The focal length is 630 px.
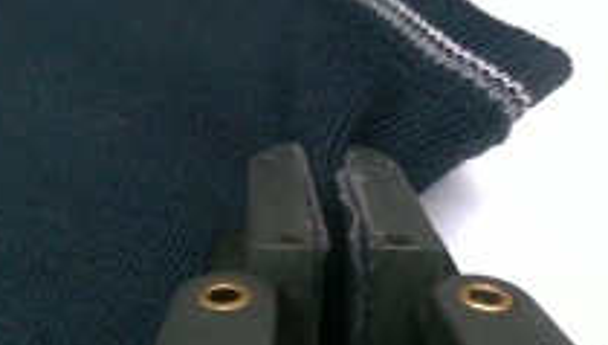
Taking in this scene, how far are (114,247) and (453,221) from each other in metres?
0.082

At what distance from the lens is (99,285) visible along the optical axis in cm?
13.6

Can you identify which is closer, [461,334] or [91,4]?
[461,334]

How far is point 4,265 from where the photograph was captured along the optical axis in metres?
0.144

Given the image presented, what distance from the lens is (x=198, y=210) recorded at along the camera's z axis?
0.479 ft

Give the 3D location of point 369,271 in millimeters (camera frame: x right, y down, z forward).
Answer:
(8, 13, 84)

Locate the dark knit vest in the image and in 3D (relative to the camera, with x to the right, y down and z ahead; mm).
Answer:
(18, 82), at (-84, -26, 180)

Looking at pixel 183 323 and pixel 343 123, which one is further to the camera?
pixel 343 123

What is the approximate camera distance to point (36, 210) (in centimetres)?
15.4

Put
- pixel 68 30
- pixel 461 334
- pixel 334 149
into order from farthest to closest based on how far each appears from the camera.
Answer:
1. pixel 68 30
2. pixel 334 149
3. pixel 461 334

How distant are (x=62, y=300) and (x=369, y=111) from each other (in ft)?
0.268

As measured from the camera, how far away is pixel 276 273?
8.3 centimetres

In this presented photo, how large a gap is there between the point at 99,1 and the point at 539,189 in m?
0.143

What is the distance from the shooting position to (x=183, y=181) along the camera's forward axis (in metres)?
0.154

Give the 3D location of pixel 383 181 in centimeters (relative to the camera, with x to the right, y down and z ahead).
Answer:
(1.2, 0.1, 10.1)

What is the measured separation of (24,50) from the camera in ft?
0.613

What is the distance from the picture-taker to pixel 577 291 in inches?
5.76

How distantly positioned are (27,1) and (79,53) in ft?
0.105
